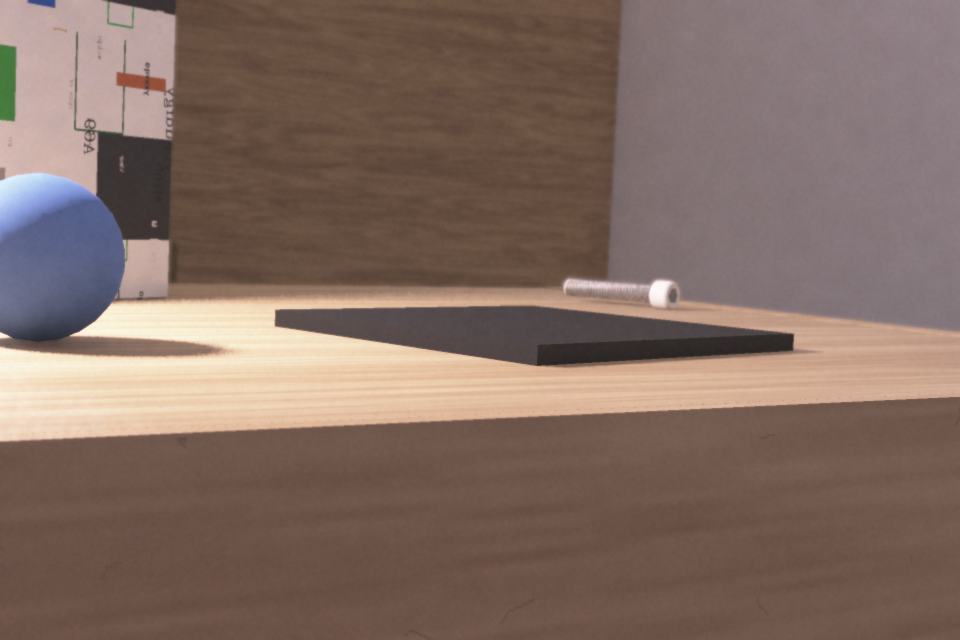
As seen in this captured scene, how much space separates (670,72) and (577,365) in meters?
4.044

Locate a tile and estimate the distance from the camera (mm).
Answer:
(534, 333), 286 mm

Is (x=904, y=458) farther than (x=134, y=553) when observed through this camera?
Yes

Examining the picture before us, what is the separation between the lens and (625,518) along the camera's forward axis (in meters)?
0.205

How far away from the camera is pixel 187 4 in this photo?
3546mm

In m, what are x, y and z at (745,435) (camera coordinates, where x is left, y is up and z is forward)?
(-0.041, -0.018, 0.216)

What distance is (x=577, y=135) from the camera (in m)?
4.318

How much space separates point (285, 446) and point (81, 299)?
0.316 ft

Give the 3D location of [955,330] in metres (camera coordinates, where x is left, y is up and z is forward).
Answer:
(-1.153, -0.025, 3.398)

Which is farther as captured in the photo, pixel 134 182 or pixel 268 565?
pixel 134 182

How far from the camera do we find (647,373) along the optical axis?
257 mm

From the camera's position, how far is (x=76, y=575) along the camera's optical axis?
162 mm

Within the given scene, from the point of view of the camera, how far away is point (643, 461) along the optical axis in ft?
0.675

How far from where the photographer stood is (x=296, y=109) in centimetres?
375.0

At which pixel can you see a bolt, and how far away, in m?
(652, 294), 0.449 m

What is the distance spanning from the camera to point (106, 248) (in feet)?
0.847

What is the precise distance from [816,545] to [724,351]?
0.080 metres

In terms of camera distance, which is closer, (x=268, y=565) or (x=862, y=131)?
(x=268, y=565)

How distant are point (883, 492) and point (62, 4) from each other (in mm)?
238
